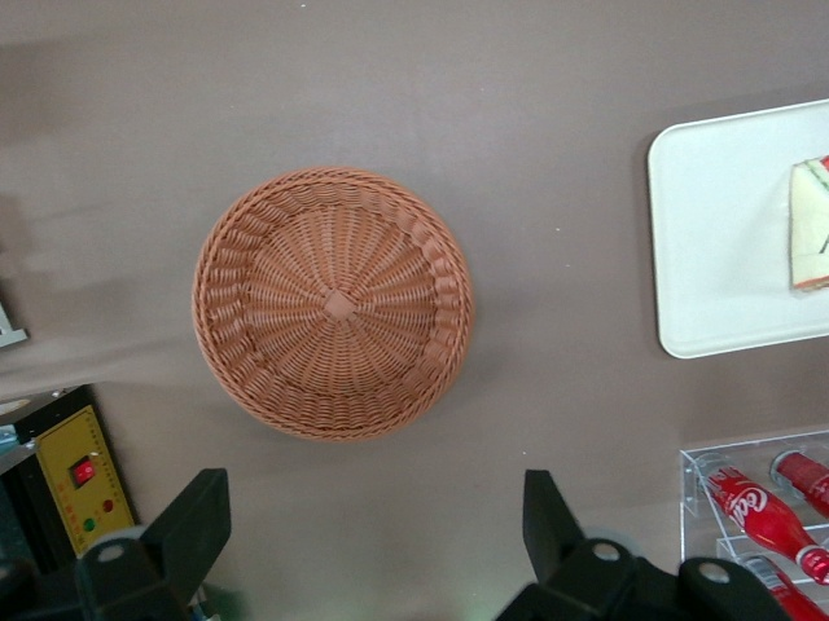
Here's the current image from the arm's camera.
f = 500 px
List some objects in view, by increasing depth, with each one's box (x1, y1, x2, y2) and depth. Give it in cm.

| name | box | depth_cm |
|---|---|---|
| red soda bottle | [696, 453, 829, 585] | 52.1 |
| black and yellow machine | [0, 386, 135, 573] | 52.5 |
| white rectangular tray | [649, 100, 829, 358] | 55.9 |
| round wicker basket | [193, 168, 474, 441] | 56.7 |
| clear plastic container | [680, 432, 829, 612] | 65.2 |

